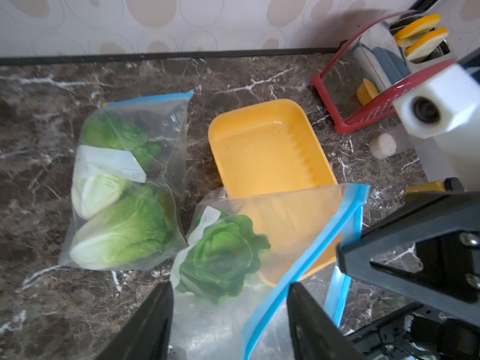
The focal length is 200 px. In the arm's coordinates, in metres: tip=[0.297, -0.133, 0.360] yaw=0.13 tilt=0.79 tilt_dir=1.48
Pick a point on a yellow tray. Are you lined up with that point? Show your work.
Yellow tray: pixel (265, 148)
Going straight down, the gripper lands at: (192, 256)
Error right in the picture: about 0.172 m
Error up in the picture: about 0.243 m
Picture right, in the arm's axes = (cos(yaw), sin(yaw)) = (cos(0.13), sin(0.13)) = (0.992, 0.130)
Picture up, in the arm's axes = (-sin(yaw), cos(yaw)) = (-0.130, 0.992)
Move = error right * picture right + error up * picture up = 0.172 * (0.992, 0.130) + 0.243 * (-0.130, 0.992) = (0.139, 0.263) m
New position = tip + move = (0.297, -0.133) + (0.139, 0.263) = (0.436, 0.130) m
Length of the move = sqrt(0.139^2 + 0.263^2) = 0.297 m
Lined up (within 0.02 m)? 0.297 >= 0.02, so no
